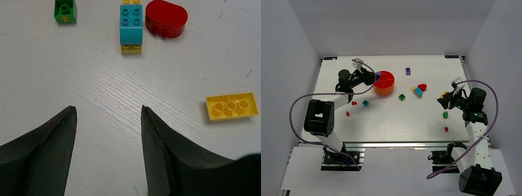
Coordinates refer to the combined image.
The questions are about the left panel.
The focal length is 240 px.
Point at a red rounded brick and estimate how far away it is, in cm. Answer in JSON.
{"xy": [166, 18], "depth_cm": 34.9}
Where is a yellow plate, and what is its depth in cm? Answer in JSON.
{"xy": [232, 106], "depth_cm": 32.1}
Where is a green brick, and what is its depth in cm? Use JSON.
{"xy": [65, 11], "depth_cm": 37.6}
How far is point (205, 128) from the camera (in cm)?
32.6
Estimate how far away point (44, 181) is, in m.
0.086
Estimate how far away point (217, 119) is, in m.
0.309
